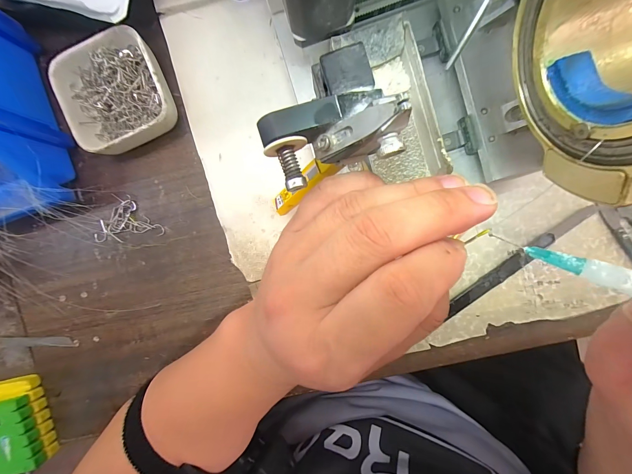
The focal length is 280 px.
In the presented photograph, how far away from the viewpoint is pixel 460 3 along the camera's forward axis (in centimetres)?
19.3

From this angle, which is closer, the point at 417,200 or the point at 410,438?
the point at 417,200

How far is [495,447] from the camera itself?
281 millimetres

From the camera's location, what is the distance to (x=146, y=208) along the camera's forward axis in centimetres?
26.2

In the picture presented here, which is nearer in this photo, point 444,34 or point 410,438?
point 444,34

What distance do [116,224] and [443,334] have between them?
30.9cm

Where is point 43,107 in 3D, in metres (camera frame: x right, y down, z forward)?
(-0.235, -0.112, 0.244)

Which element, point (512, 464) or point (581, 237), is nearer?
point (581, 237)

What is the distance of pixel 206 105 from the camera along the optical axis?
246 mm

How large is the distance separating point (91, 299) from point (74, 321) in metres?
0.025

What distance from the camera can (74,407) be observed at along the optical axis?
0.906 feet

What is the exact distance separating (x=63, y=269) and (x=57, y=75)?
16.8 cm

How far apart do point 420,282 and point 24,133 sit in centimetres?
29.8

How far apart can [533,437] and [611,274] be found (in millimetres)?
290

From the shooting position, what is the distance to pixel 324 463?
0.753 ft

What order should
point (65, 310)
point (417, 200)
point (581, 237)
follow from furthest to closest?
point (65, 310)
point (581, 237)
point (417, 200)

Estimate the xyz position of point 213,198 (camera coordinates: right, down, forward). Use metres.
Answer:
(-0.091, -0.034, 0.251)

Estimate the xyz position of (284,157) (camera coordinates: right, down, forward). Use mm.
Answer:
(-14, -35, 124)

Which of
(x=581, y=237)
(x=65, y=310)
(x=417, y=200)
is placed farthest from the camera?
(x=65, y=310)

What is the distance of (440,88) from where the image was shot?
0.726 feet

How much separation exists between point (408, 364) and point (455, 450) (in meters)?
0.080

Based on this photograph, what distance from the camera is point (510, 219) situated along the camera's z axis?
0.241 meters

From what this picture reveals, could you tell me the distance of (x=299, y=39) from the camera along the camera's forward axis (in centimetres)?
18.6
